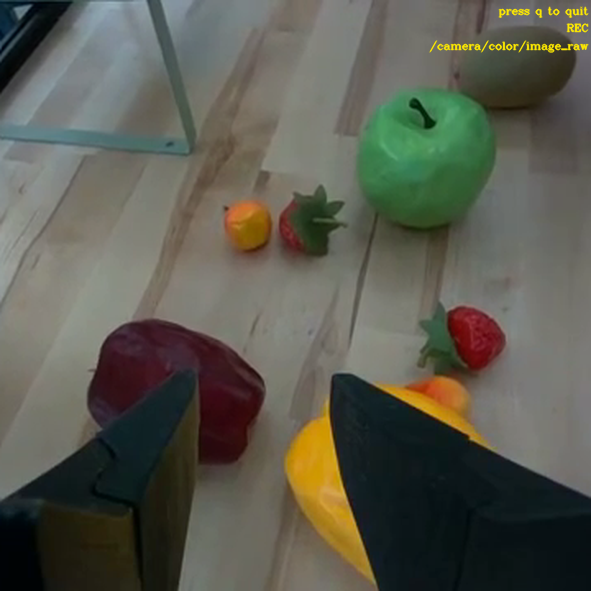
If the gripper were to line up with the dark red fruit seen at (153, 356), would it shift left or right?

Left.

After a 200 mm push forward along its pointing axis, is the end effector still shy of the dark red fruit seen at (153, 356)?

No.

